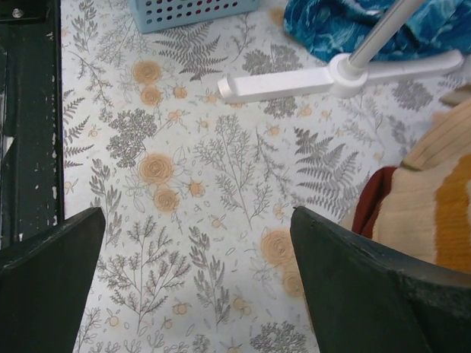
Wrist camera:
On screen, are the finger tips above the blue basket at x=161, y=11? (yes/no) No.
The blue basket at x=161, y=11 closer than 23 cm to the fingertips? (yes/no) No.
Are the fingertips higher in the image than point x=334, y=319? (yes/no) Yes.
